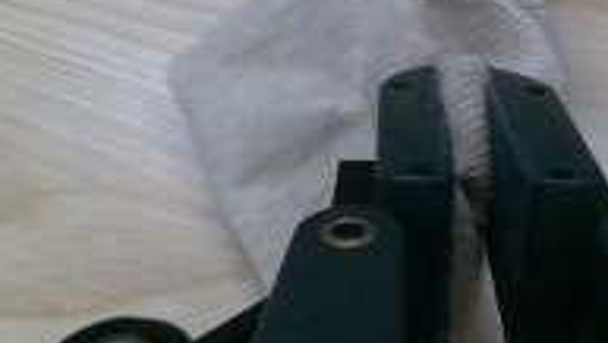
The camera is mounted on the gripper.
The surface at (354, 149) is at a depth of 4.6 inches.
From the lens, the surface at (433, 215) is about 3.0 inches away.
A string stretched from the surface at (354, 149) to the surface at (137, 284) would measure 1.8 inches.
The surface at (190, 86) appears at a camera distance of 5.3 inches.
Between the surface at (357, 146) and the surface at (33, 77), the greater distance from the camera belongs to the surface at (33, 77).
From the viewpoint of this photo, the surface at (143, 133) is 5.6 inches away.
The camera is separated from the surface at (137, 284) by 5.1 inches.
